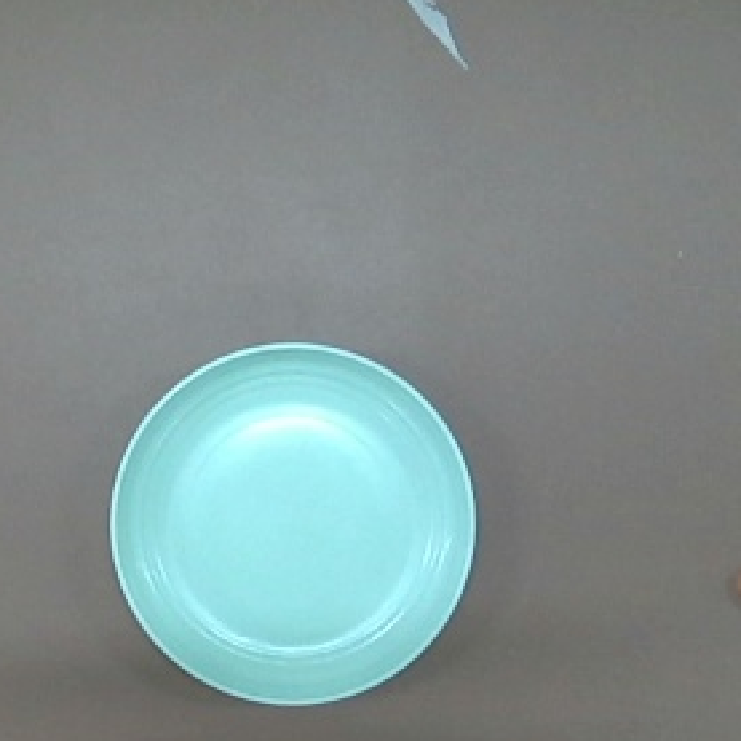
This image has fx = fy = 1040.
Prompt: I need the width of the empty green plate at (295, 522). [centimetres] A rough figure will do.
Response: 20 cm

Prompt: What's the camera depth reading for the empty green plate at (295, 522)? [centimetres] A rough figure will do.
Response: 58 cm

